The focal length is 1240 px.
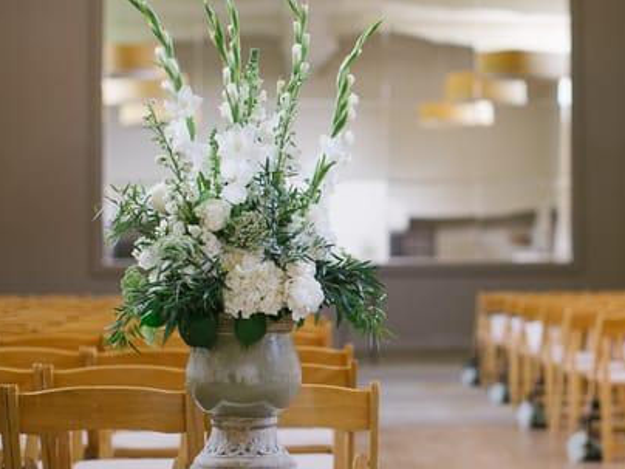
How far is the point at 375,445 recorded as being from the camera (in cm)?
329

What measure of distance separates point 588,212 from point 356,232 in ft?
8.88

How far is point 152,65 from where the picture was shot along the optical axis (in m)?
14.4

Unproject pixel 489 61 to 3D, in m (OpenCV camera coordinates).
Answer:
(2.08, -2.03, 14.51)

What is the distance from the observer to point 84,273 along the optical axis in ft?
46.1

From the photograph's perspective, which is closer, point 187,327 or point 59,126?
point 187,327

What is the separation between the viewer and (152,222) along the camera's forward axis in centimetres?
290

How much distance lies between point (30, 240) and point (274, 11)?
3831 millimetres

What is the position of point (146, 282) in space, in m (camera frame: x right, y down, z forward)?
(-0.38, 0.11, 2.87)

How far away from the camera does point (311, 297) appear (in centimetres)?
273

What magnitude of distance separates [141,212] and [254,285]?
361 mm

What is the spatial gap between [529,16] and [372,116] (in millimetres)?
2181

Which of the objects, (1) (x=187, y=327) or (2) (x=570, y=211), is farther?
(2) (x=570, y=211)

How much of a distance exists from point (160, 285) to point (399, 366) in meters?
10.1

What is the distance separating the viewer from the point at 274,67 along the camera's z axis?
14.1m

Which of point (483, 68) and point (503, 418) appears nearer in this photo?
point (503, 418)

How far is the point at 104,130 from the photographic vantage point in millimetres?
14172

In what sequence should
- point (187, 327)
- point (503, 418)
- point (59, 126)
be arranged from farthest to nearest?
point (59, 126) > point (503, 418) > point (187, 327)

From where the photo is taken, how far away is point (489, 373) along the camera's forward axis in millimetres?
10392

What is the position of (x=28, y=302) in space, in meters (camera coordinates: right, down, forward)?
(-2.31, 0.55, 10.14)

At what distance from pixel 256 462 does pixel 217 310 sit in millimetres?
359

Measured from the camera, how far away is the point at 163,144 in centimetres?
289

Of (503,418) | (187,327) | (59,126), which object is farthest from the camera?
(59,126)
